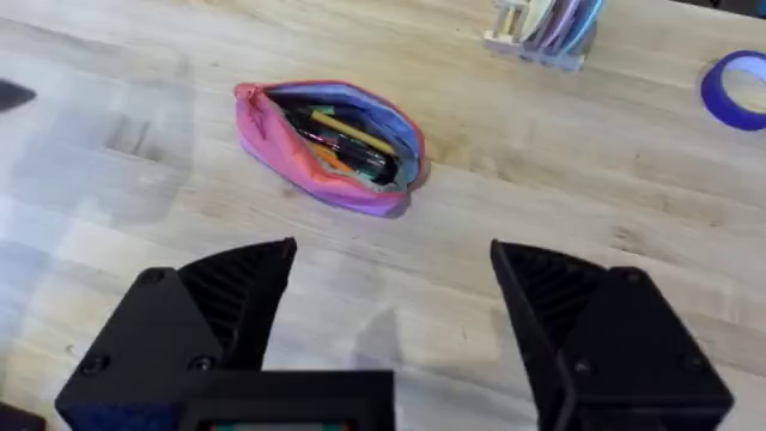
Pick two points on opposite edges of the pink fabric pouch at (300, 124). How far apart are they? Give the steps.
Physical span: about 21.6 cm
Opposite edges: (235, 94), (419, 180)
Span in the image = sqrt((419 - 235)^2 + (180 - 94)^2) = 203 px
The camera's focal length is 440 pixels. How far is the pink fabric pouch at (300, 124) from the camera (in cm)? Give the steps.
Distance from the camera = focal length * physical span / span in the image = 440 * 21.6 / 203 = 46.8 cm
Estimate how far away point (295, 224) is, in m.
0.498
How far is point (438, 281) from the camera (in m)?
0.474
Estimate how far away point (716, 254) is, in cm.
47.6
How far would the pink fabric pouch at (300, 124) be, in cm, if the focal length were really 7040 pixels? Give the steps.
Distance from the camera = focal length * physical span / span in the image = 7040 * 21.6 / 203 = 749.1 cm
